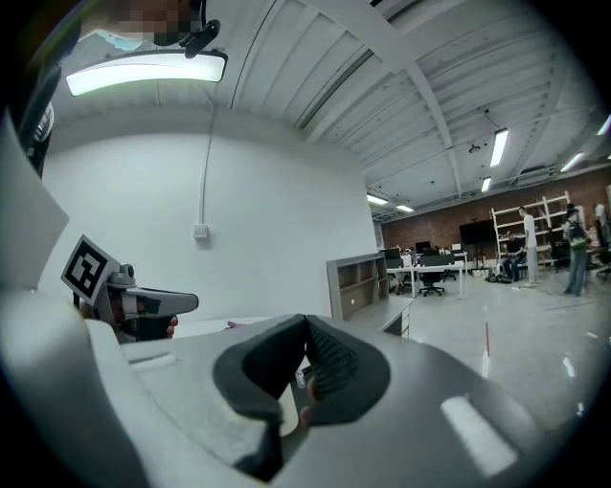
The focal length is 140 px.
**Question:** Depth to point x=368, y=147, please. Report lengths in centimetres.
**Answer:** roughly 191.0 centimetres

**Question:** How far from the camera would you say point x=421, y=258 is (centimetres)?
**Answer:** roughly 308.9 centimetres

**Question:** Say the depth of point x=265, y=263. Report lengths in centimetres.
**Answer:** roughly 108.9 centimetres

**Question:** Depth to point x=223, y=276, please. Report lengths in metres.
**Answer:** roughly 0.910 metres

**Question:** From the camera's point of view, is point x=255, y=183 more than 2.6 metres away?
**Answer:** no

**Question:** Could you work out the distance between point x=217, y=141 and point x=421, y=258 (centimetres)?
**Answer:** roughly 445.6 centimetres

